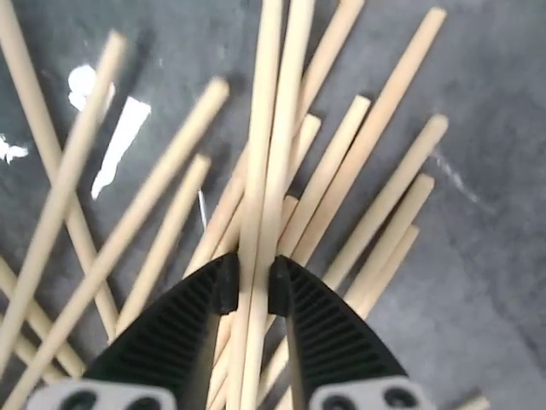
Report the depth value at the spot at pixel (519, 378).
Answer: 14.9 cm.
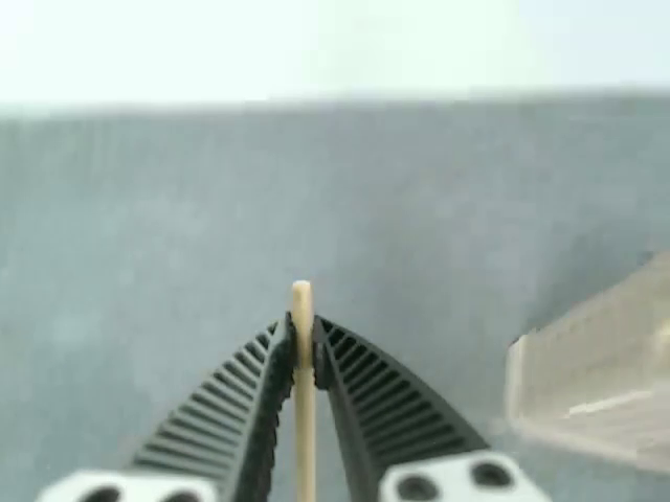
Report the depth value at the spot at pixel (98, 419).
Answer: 32.3 cm.
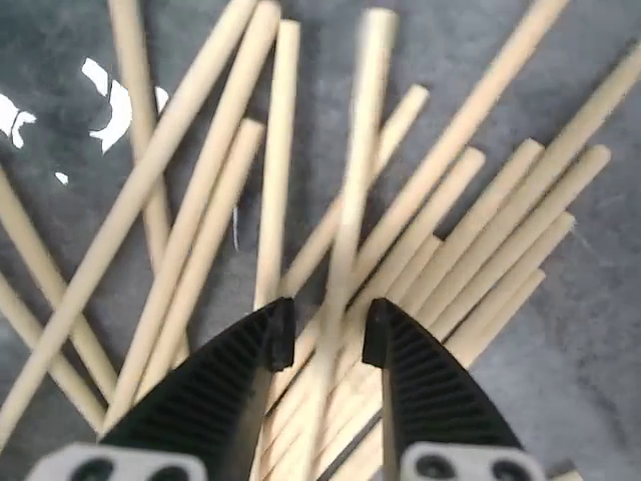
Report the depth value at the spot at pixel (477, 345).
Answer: 12.8 cm.
